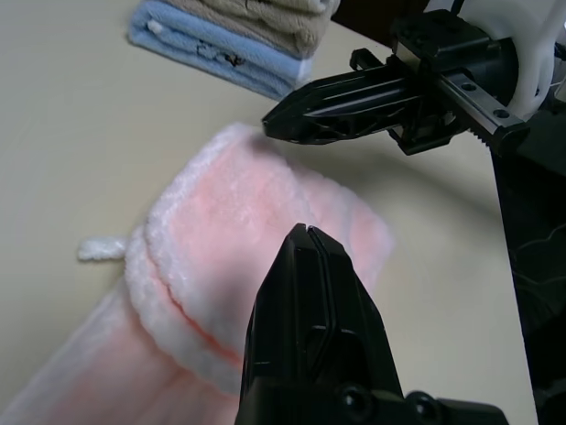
Prompt: The point at (318, 89) — depth (metres)? Leave out the unit.
Response: 0.202

Prompt: The point at (103, 12) — depth (metres)? Leave out the unit.
Response: 0.318

Prompt: The point at (413, 20) — depth (metres)? Leave out the unit.
Response: 0.211

Prompt: The point at (145, 301) — depth (metres)? Leave out the unit.
Response: 0.156

Prompt: The point at (52, 276) — depth (metres)? Leave out the unit.
Response: 0.170

Prompt: The point at (27, 144) — depth (metres)? Leave out the unit.
Response: 0.212

Prompt: Report the point-to-point distance between the point at (318, 89) and the point at (52, 276). Use metres. Leave out the unit.
Response: 0.166

